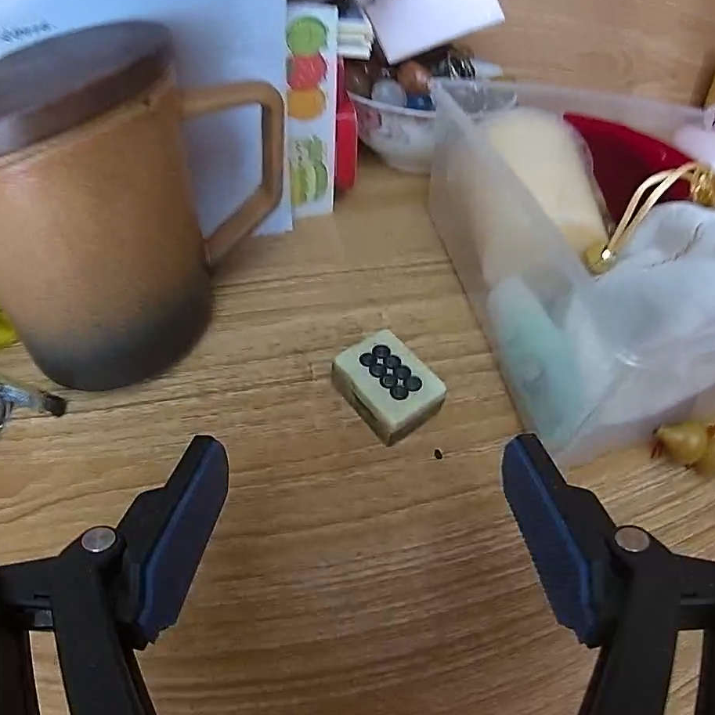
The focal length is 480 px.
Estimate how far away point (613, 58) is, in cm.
32.0
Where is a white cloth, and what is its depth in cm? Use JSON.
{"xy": [696, 268], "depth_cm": 13.0}
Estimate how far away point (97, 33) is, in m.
0.127
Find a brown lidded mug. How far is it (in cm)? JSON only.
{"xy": [87, 218], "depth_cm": 11.5}
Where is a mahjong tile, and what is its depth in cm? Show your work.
Pixel: (390, 385)
Endpoints: (354, 344), (423, 424)
Apparent size = sqrt((423 - 354)^2 + (424 - 344)^2) = 106 px
Actual size: about 3.7 cm
Distance from the camera = focal length * actual size / apparent size = 480 * 3.7 / 106 = 16.8 cm
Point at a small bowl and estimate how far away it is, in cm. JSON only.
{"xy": [390, 128], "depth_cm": 23.7}
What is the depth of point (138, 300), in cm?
14.5
